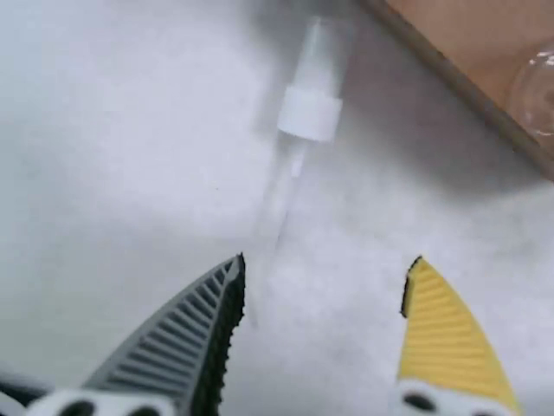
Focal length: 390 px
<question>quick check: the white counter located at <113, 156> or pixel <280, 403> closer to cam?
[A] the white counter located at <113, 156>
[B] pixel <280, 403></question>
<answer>[A]</answer>
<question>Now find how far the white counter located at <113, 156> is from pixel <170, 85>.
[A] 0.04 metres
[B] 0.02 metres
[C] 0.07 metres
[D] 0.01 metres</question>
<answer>[A]</answer>
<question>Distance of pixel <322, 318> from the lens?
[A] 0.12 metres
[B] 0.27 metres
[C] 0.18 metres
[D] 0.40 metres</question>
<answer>[C]</answer>
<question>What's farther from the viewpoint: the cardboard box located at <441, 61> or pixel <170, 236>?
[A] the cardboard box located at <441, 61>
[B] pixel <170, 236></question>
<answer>[B]</answer>
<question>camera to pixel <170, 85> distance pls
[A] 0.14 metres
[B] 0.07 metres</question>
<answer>[A]</answer>
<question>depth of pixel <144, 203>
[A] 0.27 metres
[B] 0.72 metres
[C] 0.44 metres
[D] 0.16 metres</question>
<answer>[D]</answer>
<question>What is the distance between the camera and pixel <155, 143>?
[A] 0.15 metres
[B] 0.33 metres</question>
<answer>[A]</answer>
